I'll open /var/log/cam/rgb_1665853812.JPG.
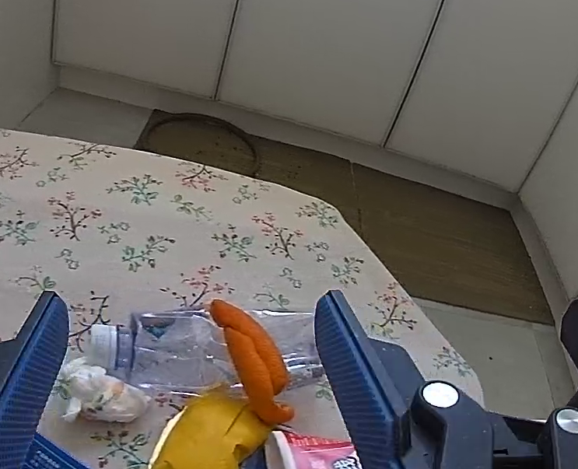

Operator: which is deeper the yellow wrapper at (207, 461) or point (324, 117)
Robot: point (324, 117)
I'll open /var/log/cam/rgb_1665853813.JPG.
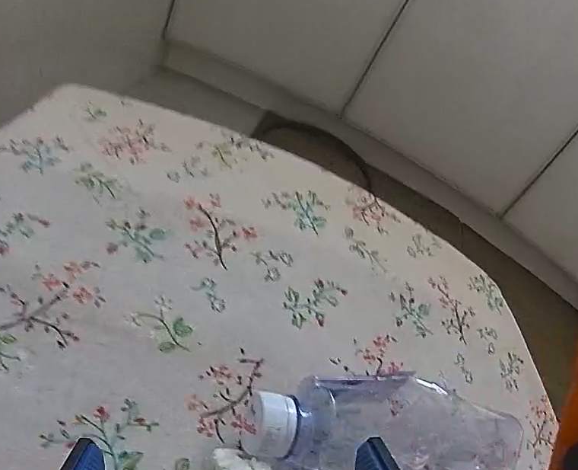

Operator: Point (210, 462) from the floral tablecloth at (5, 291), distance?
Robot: about 0.147 m
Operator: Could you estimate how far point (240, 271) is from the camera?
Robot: about 0.293 m
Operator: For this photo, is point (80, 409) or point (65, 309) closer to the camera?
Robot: point (80, 409)
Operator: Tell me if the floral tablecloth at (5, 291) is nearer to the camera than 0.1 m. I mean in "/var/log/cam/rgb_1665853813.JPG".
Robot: no
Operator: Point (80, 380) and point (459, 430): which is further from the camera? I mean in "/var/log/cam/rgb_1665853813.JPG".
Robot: point (459, 430)
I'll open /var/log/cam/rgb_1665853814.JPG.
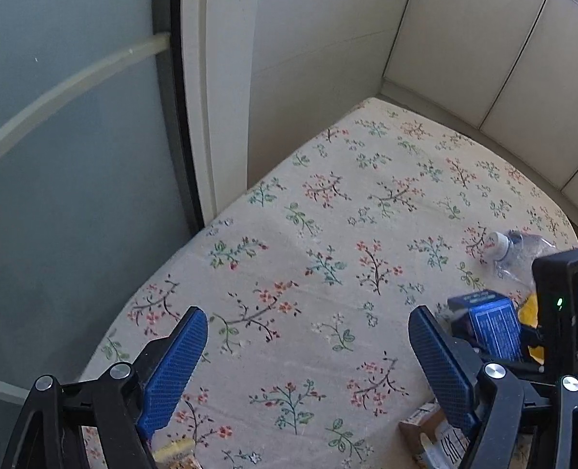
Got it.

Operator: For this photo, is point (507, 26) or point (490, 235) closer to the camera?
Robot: point (490, 235)
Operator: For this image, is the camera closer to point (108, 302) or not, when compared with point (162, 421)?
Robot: no
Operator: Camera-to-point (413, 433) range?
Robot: about 0.179 m
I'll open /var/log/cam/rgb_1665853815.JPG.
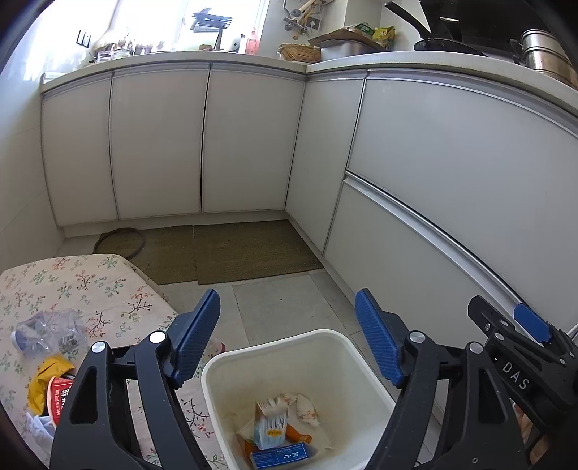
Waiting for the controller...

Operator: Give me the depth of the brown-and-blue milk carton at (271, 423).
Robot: about 0.325 m
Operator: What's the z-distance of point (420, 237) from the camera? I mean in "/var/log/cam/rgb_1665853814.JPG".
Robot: about 0.309 m
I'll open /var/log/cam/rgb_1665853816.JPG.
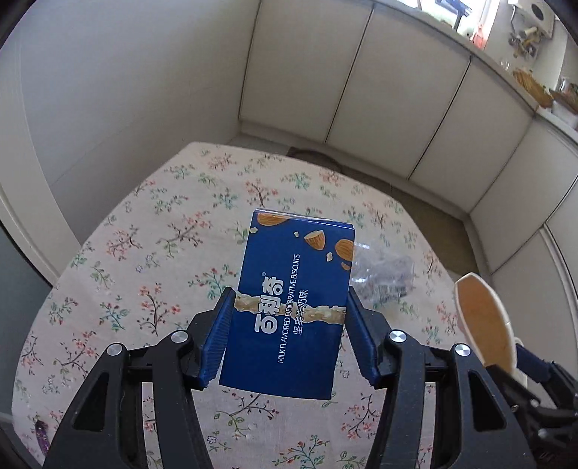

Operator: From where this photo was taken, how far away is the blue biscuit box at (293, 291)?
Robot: about 0.107 m
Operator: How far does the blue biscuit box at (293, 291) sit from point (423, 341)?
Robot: about 0.255 m
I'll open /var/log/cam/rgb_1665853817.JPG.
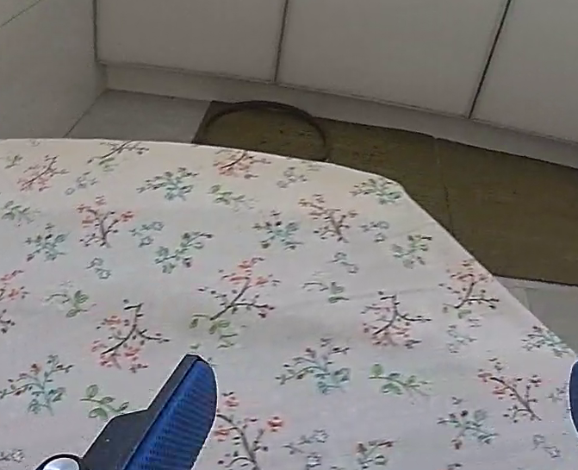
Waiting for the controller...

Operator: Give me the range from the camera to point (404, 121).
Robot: about 1.072 m
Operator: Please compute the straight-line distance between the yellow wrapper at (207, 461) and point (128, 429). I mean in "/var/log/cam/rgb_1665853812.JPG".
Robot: about 0.068 m
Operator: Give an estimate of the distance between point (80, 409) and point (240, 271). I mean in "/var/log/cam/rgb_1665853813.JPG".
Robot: about 0.130 m
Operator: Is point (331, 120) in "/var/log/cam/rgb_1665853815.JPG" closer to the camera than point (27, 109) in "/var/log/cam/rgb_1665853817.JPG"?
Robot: yes
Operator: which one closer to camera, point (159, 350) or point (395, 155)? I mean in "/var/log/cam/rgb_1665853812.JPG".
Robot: point (159, 350)
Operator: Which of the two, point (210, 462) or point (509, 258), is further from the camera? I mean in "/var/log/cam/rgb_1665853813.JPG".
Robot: point (509, 258)
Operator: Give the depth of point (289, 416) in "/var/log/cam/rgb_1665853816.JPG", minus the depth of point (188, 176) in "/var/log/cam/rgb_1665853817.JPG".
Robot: -0.312 m
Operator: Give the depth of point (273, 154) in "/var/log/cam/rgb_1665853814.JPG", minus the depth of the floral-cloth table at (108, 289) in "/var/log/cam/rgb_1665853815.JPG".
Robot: 0.328 m
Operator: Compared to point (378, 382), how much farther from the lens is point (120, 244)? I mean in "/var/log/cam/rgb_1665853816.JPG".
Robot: about 0.181 m
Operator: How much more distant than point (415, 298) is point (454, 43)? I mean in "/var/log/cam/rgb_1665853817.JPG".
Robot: about 0.494 m
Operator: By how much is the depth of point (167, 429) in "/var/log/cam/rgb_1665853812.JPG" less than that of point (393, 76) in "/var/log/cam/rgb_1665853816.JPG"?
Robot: 0.318 m
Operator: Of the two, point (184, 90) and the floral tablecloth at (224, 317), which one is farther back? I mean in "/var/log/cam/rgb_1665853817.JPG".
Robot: point (184, 90)
